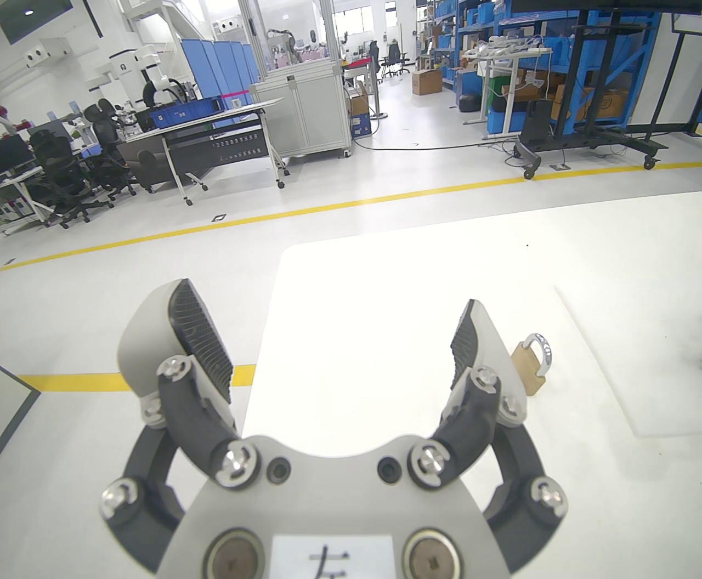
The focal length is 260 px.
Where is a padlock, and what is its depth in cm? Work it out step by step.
Position in the image: (530, 365)
Edges: (525, 340), (543, 383)
Apparent size = √((543 − 525)² + (383 − 340)²) = 47 px
Actual size ≈ 4.5 cm
Depth = focal length × actual size / apparent size = 260 × 4.5 / 47 = 24.9 cm
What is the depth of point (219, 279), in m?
1.73
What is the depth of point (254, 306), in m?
1.50
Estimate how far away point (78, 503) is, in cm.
89.1
